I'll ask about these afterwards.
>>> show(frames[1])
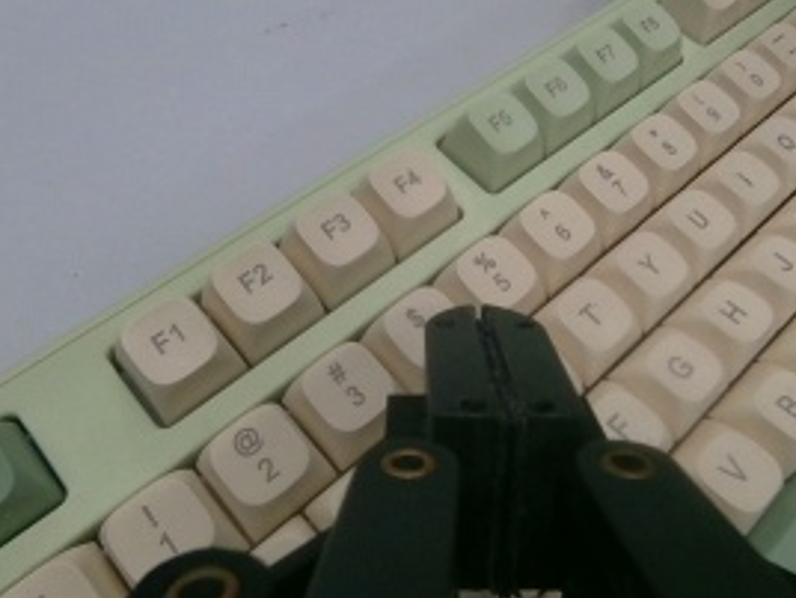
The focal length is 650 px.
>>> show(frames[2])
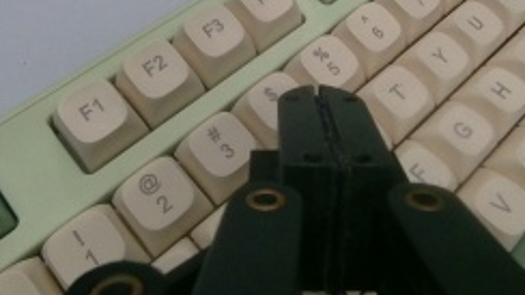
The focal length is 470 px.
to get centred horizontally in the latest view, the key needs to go right.
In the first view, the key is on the left.
